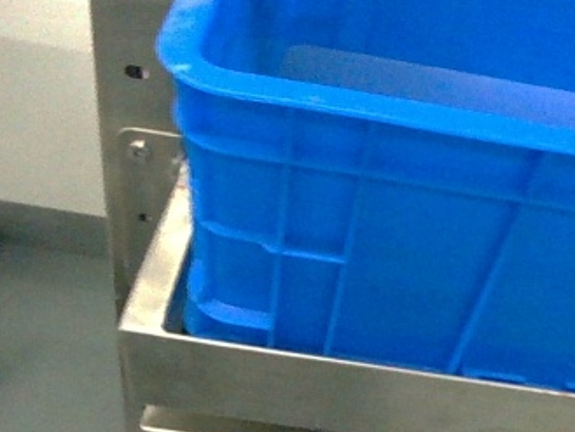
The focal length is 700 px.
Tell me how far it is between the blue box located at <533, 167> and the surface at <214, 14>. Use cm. 14 cm
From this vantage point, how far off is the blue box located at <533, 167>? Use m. 0.25 m
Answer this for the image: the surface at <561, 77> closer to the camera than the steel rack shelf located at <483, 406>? no
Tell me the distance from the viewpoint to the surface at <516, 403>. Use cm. 34 cm
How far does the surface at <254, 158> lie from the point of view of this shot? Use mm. 270 mm
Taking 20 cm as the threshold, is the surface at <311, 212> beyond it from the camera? yes
